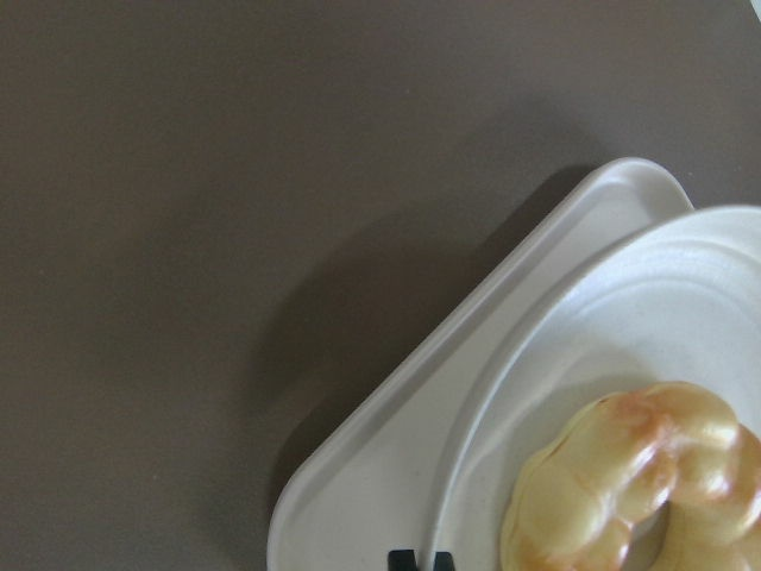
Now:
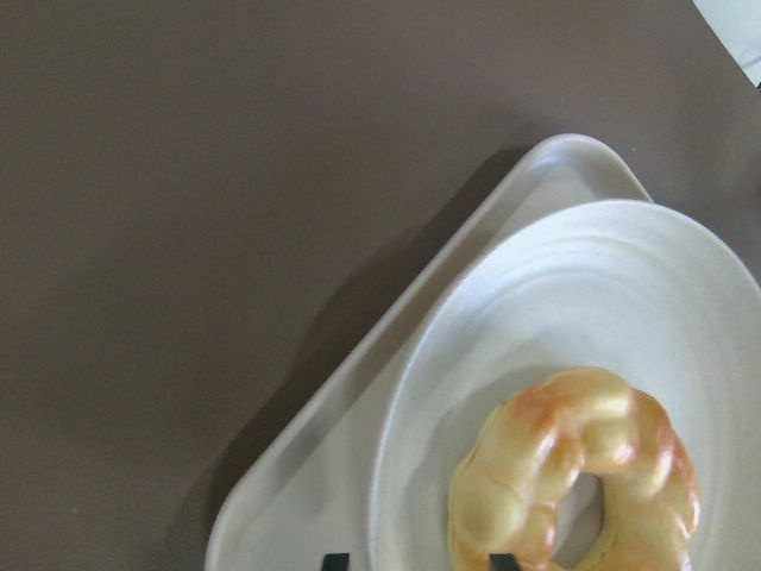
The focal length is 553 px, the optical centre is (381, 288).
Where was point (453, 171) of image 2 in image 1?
[522, 185]
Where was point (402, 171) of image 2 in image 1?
[476, 182]
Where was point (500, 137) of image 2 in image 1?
[567, 155]
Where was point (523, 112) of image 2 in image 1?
[591, 132]
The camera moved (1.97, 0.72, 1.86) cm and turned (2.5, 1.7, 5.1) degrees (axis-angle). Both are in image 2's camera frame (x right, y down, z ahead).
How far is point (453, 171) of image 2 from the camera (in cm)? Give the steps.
Match in image 1: (522, 185)
Lens distortion: small
Corrected for the turn = (522, 185) rotated by (-2.5, -1.7, -5.1) degrees = (495, 199)
Shift in x = 495 - 453 = 42 px
Pixels from centre = 495 - 381 = 114 px
Depth = (focal length * move right - pixels from centre * move ahead) / shift = (553 * 1.97 - 114 * 1.86) / 42 = (1089.41 - 212.04) / 42 = 877.37 / 42 = 20.9 cm
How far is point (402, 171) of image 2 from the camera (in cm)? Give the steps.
Match in image 1: (476, 182)
Lens distortion: small
Corrected for the turn = (476, 182) rotated by (-2.5, -1.7, -5.1) degrees = (450, 200)
Shift in x = 450 - 402 = 48 px
Pixels from centre = 450 - 381 = 69 px
Depth = (focal length * move right - pixels from centre * move ahead) / shift = (553 * 1.97 - 69 * 1.86) / 48 = (1089.41 - 128.34) / 48 = 961.07 / 48 = 20.0 cm
